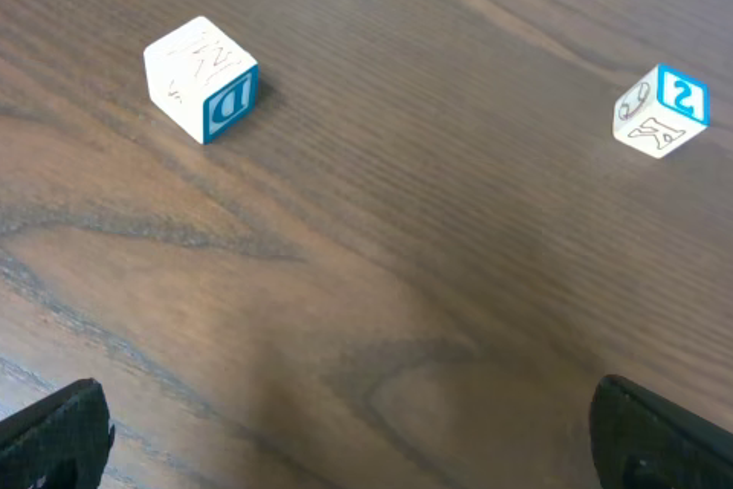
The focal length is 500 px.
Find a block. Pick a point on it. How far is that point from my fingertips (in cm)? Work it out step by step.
Where the fingertips would meet: pixel (341, 416), depth ≈ 9.5 cm
Block: pixel (202, 71), depth ≈ 17.6 cm
Forward = object depth - fingertip depth = 17.6 - 9.5 = 8.1 cm
Right of the fingertips ≈ -5.0 cm
Down from the fingertips ≈ -9.3 cm
Total distance = sqrt(forward^2 + right^2 + down^2) = sqrt(8.1^2 + (-5.0)^2 + (-9.3)^2) = 13.3 cm
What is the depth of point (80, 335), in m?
0.16
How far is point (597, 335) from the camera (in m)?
0.21
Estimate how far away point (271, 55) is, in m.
0.23
